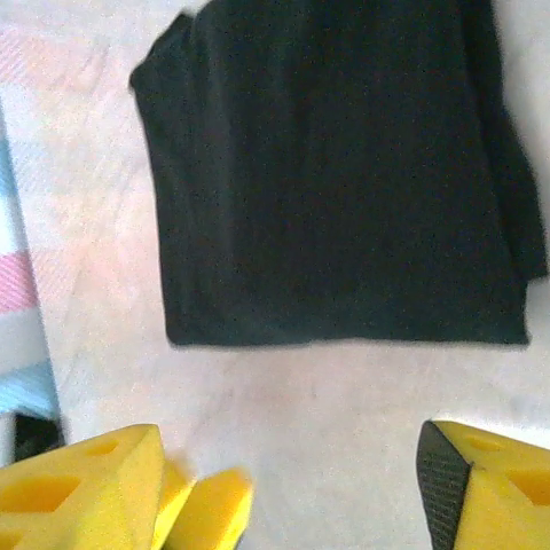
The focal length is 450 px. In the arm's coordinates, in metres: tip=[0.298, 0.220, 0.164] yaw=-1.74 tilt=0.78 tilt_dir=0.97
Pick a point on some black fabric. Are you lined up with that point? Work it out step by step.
Black fabric: pixel (346, 186)
Spot straight below the gripper: (500, 320)
Gap right in the image ≈ -0.072 m
Gap up in the image ≈ 0.058 m
Image right, in the arm's axes = (cos(yaw), sin(yaw)) = (cos(-1.74), sin(-1.74)) = (-0.168, -0.986)
Image up, in the arm's axes = (-sin(yaw), cos(yaw)) = (0.986, -0.168)
Move = gap right * image right + gap up * image up = -0.072 * (-0.168, -0.986) + 0.058 * (0.986, -0.168) = (0.069, 0.061) m
New position = tip + move = (0.298, 0.220) + (0.069, 0.061) = (0.367, 0.281) m
Length of the move = sqrt(0.069^2 + 0.061^2) = 0.092 m
Lined up (within 0.02 m)? 0.092 >= 0.02, so no
